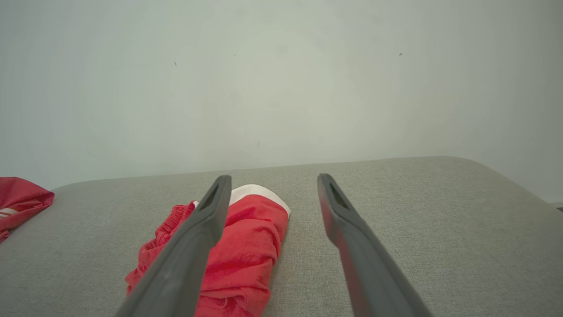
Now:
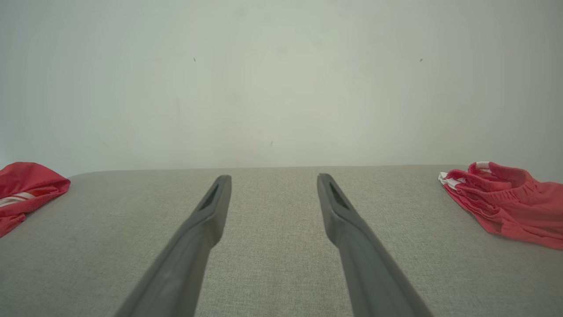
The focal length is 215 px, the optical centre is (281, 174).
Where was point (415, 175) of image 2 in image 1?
[398, 169]
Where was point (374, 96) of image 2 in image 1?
[356, 92]
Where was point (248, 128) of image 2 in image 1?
[234, 130]
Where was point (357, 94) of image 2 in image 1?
[339, 91]
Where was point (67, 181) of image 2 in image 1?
[51, 194]
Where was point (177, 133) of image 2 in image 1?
[162, 138]
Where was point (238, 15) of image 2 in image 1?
[215, 17]
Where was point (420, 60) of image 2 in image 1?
[399, 54]
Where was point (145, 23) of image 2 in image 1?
[122, 28]
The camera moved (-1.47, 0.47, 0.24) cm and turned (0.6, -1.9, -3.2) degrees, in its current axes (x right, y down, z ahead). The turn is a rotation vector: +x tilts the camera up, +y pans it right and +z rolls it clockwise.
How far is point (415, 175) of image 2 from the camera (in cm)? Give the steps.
In image 1: (398, 169)
Lens distortion: small
Without the rotation = (398, 169) rotated by (-0.6, 1.9, 3.2) degrees = (407, 178)
Disparity in x = 407 - 415 = -8 px, too small to triangulate
Depth ≈ 40.7 cm
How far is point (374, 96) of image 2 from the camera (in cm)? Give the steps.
In image 1: (356, 92)
Lens distortion: small
Without the rotation = (356, 92) rotated by (-0.6, 1.9, 3.2) degrees = (368, 98)
Disparity in x = 368 - 374 = -6 px, too small to triangulate
Depth ≈ 55.1 cm
